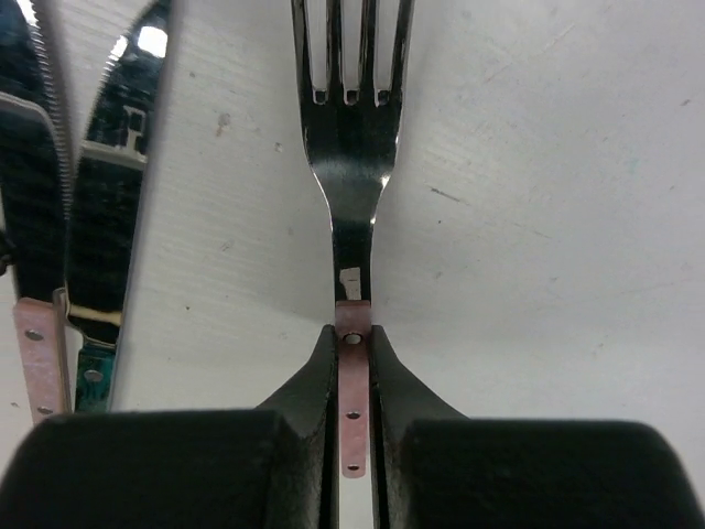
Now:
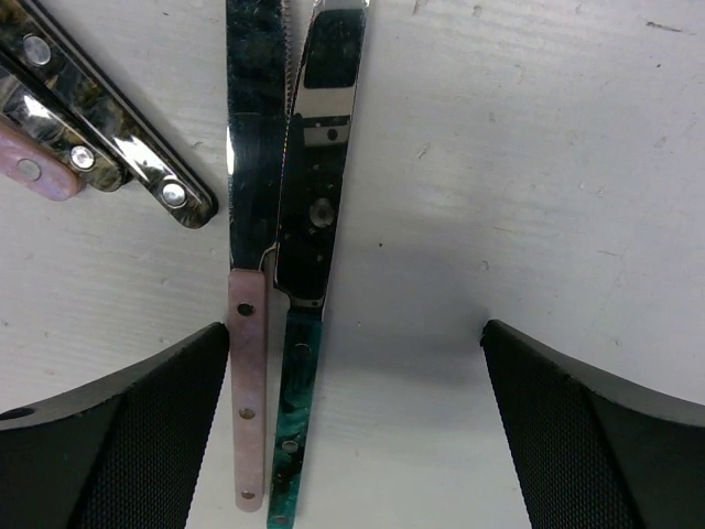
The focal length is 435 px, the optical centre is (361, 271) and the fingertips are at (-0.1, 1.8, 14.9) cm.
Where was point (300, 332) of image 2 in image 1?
[92, 362]
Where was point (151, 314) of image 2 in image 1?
out of view
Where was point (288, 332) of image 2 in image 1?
[80, 358]
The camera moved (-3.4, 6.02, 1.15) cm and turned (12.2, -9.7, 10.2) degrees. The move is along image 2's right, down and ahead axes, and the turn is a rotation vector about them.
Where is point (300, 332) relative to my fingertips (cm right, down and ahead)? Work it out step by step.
Same point in image 1: (92, 362)
Lens distortion: small
With the camera's turn undone = (92, 362) rotated by (-12.2, 9.7, -10.2) degrees = (196, 493)
Parallax in y = 493 - 332 = 161 px
Pixels from centre = 493 - 271 = 222 px
Depth = (focal length * move down - pixels from centre * move ahead) / parallax = (435 * 6.02 - 222 * 1.15) / 161 = (2618.7 - 255.3) / 161 = 2363.4 / 161 = 14.7 cm
Right of the camera = (x - centre x) * depth / focal length = (300 - 361) * 14.7 / 435 = -2.1 cm
Down from the camera = (y - centre y) * depth / focal length = (332 - 271) * 14.7 / 435 = 2.1 cm
Offset = (right, down, depth) - fingertips = (-2.1, 2.1, 14.7) - (-0.1, 1.8, 14.9) = (-2.0, 0.3, -0.2) cm
Between the fingers? yes
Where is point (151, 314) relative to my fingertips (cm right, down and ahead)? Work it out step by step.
Same point in image 1: out of view, so can't triangulate
Depth: about 14.9 cm
Right of the camera = (x - centre x) * depth / focal length = (151 - 361) * 14.9 / 435 = -7.2 cm
Down from the camera = (y - centre y) * depth / focal length = (314 - 271) * 14.9 / 435 = 1.5 cm
Offset = (right, down, depth) - fingertips = (-7.2, 1.5, 14.9) - (-0.1, 1.8, 14.9) = (-7.1, -0.3, 0.0) cm
Between the fingers? no
